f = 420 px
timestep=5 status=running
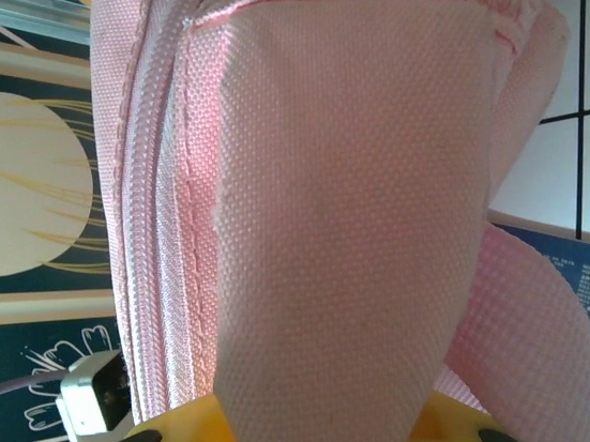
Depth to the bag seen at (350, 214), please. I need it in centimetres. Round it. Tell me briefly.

Looks like 6 centimetres.

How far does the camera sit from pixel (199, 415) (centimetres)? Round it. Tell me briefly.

7 centimetres or so.

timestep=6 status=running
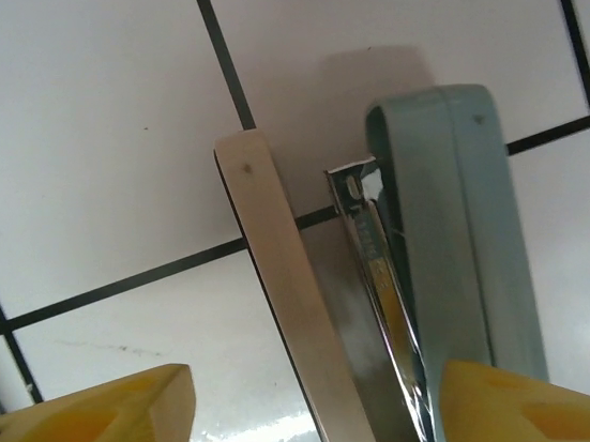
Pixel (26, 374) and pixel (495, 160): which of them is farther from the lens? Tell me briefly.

Pixel (26, 374) is the more distant one.

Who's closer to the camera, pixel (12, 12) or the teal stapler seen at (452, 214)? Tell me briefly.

The teal stapler seen at (452, 214), by the look of it.

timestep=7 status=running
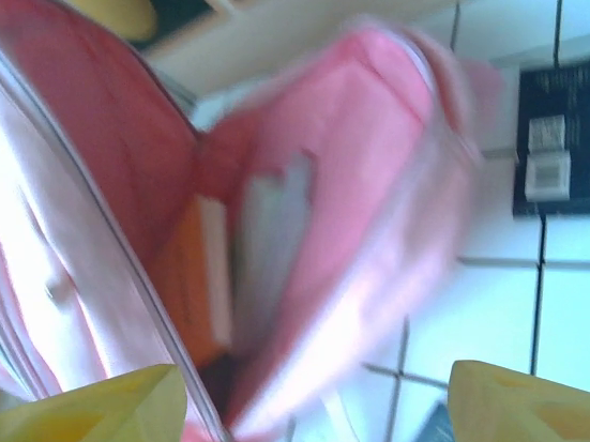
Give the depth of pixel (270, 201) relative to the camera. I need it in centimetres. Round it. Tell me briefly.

Somewhere near 34 centimetres.

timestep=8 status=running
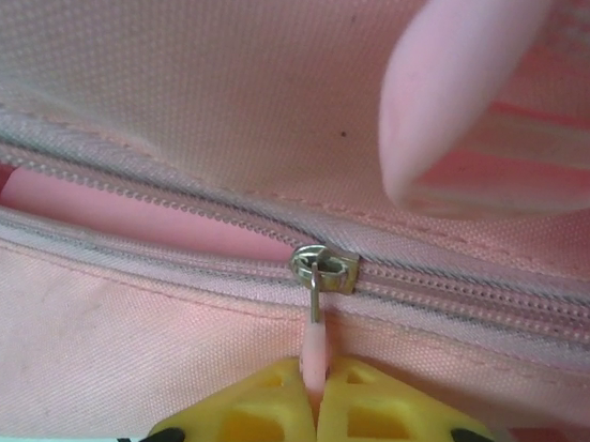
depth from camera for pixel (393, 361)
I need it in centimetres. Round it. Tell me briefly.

Somewhere near 9 centimetres.

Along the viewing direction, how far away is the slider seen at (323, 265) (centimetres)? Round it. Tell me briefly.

About 9 centimetres.

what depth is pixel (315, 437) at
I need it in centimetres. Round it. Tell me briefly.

Somewhere near 6 centimetres.

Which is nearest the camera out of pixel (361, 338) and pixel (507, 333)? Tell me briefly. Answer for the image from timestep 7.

It's pixel (361, 338).

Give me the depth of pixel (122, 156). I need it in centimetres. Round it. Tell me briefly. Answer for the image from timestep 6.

Depth: 13 centimetres.

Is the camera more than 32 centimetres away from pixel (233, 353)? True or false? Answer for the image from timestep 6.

False.

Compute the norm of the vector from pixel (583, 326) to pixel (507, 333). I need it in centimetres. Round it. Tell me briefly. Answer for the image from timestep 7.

Around 5 centimetres, point to point.

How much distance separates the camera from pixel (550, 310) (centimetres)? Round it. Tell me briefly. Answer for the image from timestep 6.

Somewhere near 13 centimetres.

